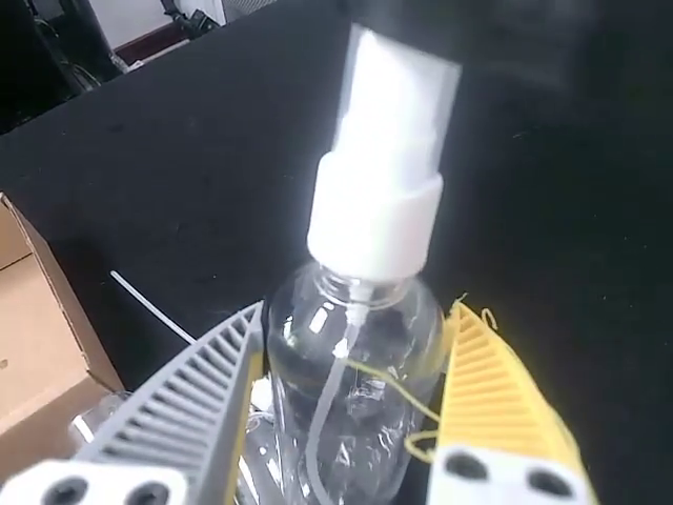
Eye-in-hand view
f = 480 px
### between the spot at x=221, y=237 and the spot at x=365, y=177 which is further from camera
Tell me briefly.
Looks like the spot at x=221, y=237.

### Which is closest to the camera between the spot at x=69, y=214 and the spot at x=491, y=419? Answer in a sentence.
The spot at x=491, y=419 is closest.

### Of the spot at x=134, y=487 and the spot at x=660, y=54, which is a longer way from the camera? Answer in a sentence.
The farther one is the spot at x=660, y=54.

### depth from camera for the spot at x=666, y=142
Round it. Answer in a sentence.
The spot at x=666, y=142 sits about 37cm away.

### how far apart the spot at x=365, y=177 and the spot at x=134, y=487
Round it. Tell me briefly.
Around 6cm, point to point.

